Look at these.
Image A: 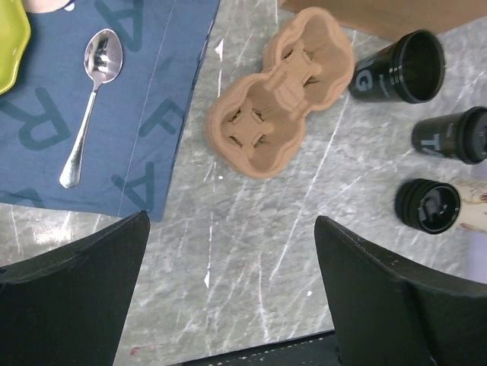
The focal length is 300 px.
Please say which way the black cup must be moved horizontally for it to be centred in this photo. left
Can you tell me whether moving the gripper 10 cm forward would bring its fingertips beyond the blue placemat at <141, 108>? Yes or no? no
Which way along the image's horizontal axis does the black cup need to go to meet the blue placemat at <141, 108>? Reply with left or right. left
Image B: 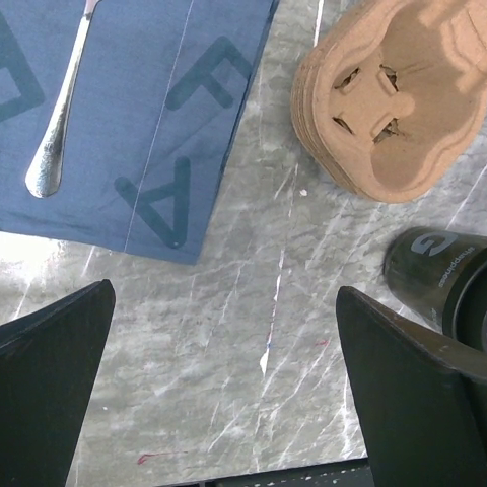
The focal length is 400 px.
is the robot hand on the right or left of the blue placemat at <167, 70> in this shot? right
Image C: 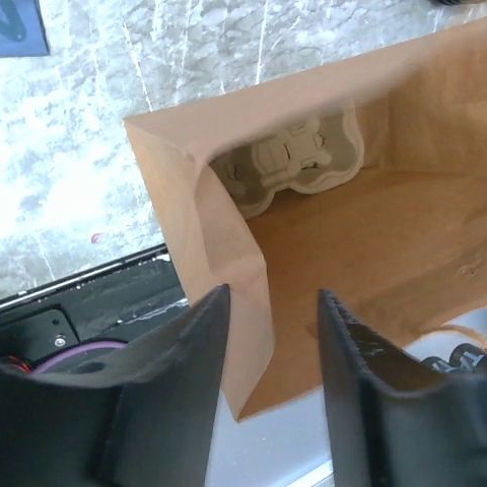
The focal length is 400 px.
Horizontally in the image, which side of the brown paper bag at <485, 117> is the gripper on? left
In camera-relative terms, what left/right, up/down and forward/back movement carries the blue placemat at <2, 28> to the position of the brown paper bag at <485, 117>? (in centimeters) 37.5 cm right, then 7.7 cm down, then 1.8 cm back
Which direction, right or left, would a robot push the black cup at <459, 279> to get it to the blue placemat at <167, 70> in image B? left
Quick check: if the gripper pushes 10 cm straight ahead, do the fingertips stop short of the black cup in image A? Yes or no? yes
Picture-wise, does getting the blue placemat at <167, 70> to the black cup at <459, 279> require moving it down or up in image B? down
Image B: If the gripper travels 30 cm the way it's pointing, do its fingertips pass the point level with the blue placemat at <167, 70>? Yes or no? yes
